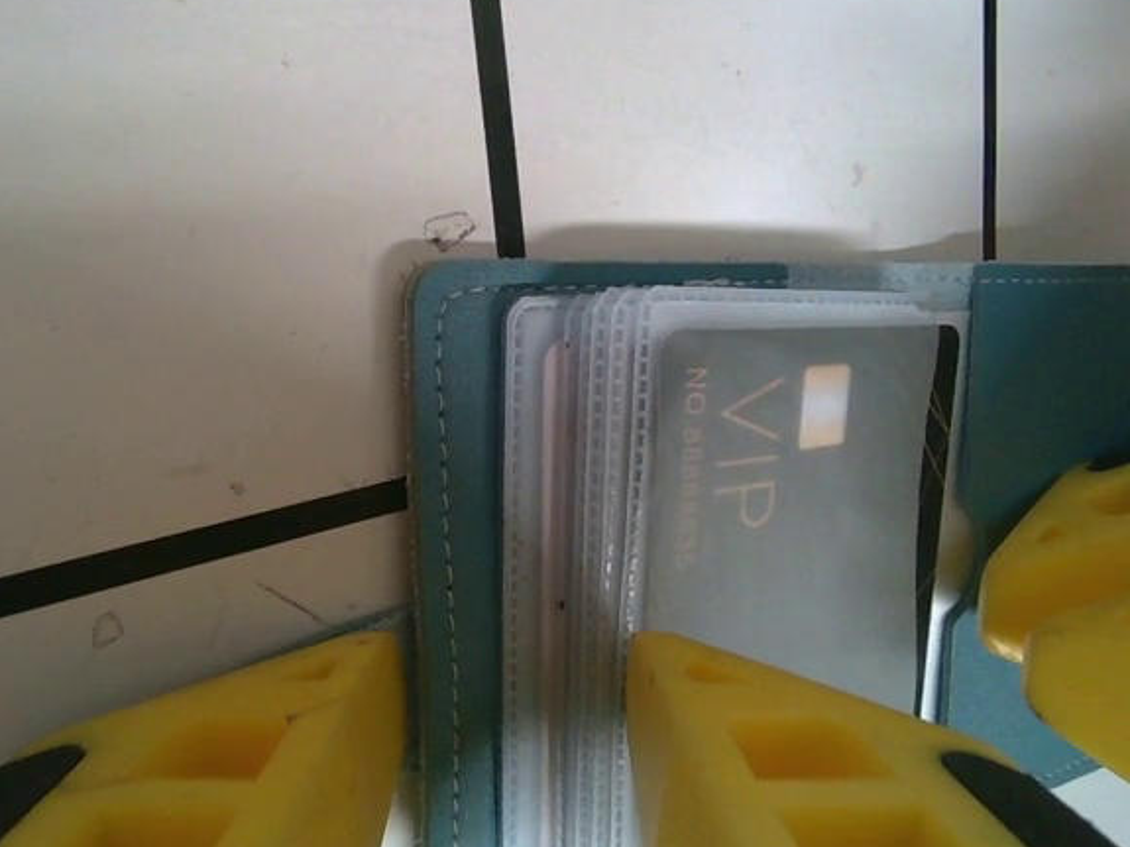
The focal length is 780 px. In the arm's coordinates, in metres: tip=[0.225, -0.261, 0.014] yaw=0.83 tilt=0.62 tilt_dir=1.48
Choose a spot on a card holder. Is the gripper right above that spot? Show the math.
Card holder: at (445, 559)
Going straight down, the gripper lands at: (509, 666)
Offset right in the picture: about -0.006 m
Offset up in the picture: about 0.013 m
Picture right, in the arm's axes = (cos(yaw), sin(yaw)) = (cos(0.83), sin(0.83)) = (0.675, 0.738)
Picture up, in the arm's axes = (-sin(yaw), cos(yaw)) = (-0.738, 0.675)
Move = offset right * picture right + offset up * picture up = -0.006 * (0.675, 0.738) + 0.013 * (-0.738, 0.675) = (-0.014, 0.004) m
Goal = tip + move = (0.225, -0.261) + (-0.014, 0.004) = (0.211, -0.257) m
Length of the move = sqrt((-0.014)^2 + 0.004^2) = 0.015 m
Lined up (within 0.02 m)? 0.015 < 0.02, so yes
